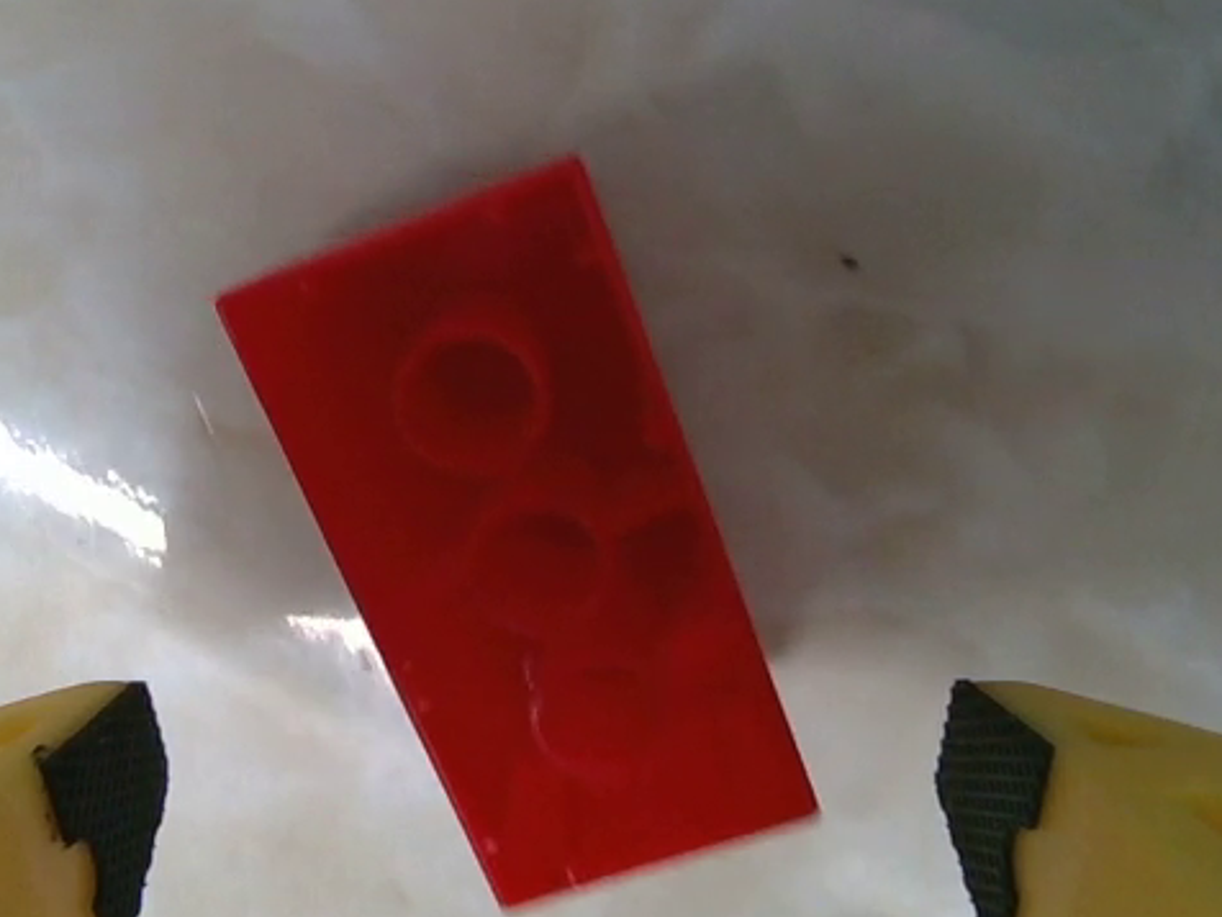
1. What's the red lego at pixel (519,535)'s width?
1.3 inches.
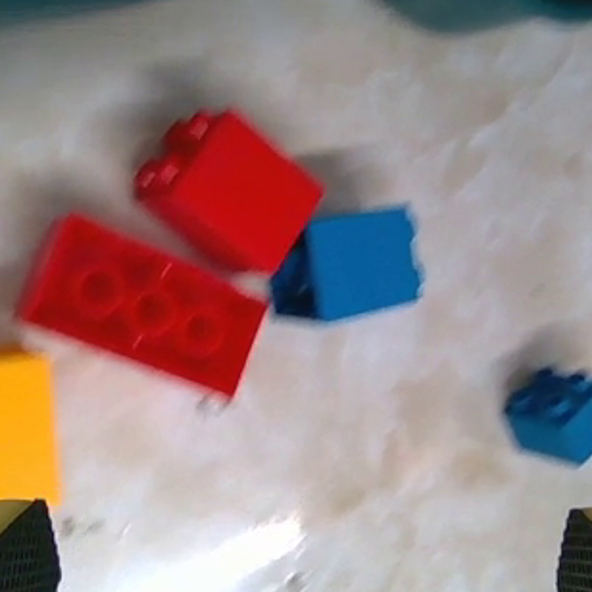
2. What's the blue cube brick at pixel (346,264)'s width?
1.7 inches.
